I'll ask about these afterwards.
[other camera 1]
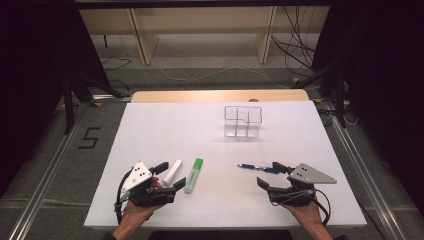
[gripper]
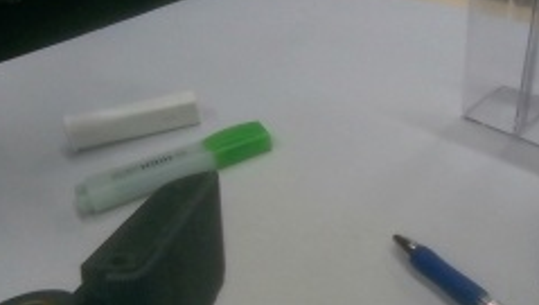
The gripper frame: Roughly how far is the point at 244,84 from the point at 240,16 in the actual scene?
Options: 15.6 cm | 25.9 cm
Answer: 15.6 cm
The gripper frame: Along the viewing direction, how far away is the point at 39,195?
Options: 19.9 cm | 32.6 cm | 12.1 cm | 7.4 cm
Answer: 32.6 cm
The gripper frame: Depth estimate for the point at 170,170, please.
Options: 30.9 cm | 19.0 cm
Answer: 30.9 cm
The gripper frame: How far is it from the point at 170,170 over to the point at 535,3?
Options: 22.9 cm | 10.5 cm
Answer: 22.9 cm
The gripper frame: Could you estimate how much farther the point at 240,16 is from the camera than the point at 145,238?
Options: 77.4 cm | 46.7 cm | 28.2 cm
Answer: 46.7 cm
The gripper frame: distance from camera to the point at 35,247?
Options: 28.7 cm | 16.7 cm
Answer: 28.7 cm
